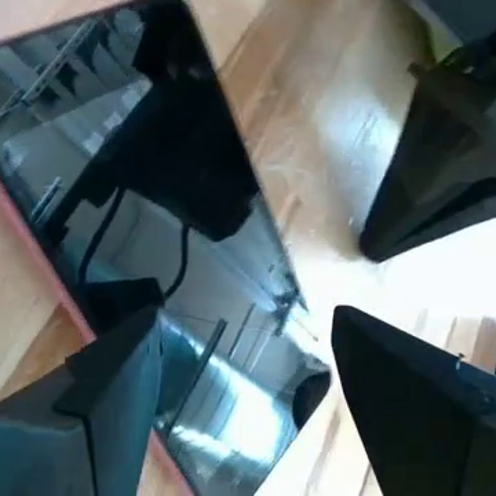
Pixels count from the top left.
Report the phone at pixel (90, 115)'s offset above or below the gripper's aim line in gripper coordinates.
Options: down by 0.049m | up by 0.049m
up by 0.049m
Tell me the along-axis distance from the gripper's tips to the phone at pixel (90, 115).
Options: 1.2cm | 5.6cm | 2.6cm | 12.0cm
2.6cm
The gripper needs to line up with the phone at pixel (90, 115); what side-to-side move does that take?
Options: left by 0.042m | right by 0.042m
left by 0.042m
